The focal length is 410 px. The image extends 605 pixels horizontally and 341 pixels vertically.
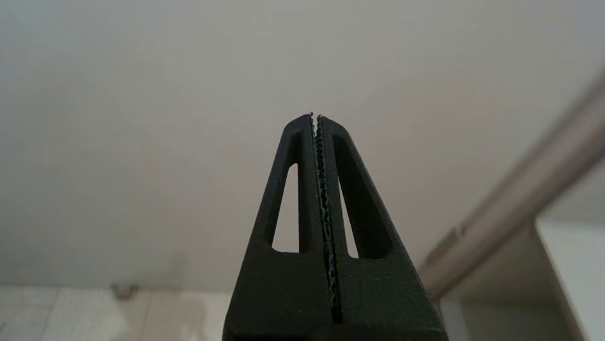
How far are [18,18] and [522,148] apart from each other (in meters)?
0.59

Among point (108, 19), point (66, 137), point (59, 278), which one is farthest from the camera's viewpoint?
point (59, 278)

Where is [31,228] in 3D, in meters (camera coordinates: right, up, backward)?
(-0.444, -0.096, -0.644)

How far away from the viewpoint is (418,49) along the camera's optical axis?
16.45 inches

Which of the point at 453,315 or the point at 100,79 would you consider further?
the point at 453,315

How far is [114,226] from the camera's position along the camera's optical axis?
2.134ft

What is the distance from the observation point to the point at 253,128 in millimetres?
492

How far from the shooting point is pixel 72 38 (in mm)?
376

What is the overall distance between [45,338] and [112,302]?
0.14 meters

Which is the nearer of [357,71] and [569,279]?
[357,71]

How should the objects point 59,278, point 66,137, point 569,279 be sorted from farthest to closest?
point 59,278 → point 569,279 → point 66,137

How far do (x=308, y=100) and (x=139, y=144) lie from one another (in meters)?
0.22

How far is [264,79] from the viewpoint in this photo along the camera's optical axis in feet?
1.42

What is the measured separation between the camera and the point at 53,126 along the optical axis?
1.526 ft

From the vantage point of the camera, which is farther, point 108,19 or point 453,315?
point 453,315

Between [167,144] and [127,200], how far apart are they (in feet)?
0.48

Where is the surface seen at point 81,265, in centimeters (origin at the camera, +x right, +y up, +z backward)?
(-41.6, -17.9, -75.0)

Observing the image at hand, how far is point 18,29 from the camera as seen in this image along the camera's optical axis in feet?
1.19

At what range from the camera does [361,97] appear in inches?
18.29

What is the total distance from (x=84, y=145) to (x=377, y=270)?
50.6 cm

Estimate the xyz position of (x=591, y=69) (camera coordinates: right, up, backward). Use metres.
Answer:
(0.310, 0.109, -0.453)

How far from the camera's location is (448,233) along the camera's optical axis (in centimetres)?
73.4

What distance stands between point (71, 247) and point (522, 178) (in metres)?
0.72
